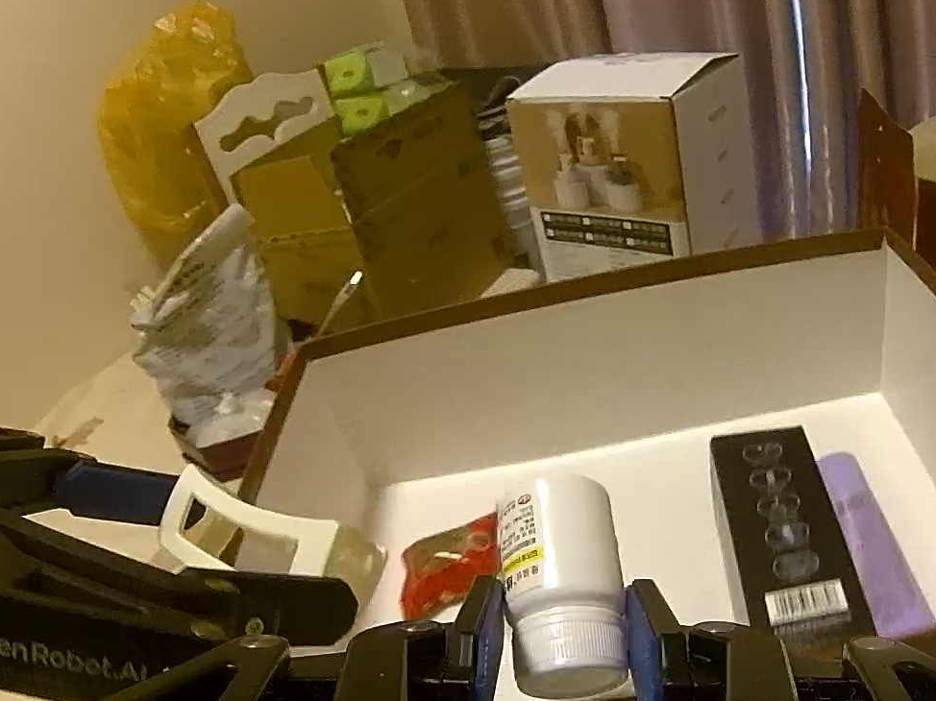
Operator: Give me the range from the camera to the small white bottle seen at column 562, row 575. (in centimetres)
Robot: Approx. 13.2 cm
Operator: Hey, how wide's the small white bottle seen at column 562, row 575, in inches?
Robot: Approx. 0.9 in
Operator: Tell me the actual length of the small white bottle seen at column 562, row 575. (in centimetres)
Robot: Approx. 4.4 cm
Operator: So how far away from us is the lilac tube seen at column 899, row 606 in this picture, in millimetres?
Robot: Approx. 295 mm
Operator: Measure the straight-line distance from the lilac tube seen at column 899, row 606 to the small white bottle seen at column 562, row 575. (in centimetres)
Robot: Approx. 23.0 cm
